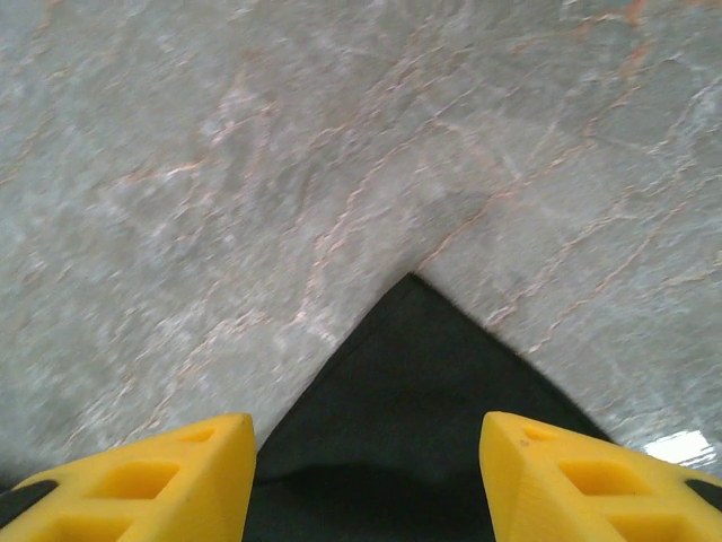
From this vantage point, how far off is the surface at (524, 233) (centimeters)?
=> approximately 15.1 centimeters
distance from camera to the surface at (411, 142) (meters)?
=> approximately 0.156 meters
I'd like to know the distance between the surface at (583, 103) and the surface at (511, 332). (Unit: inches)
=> approximately 3.2 inches
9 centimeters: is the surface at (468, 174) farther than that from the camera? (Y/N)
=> Y
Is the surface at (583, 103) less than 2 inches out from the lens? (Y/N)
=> N
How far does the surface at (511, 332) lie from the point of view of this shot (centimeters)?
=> approximately 15.6 centimeters
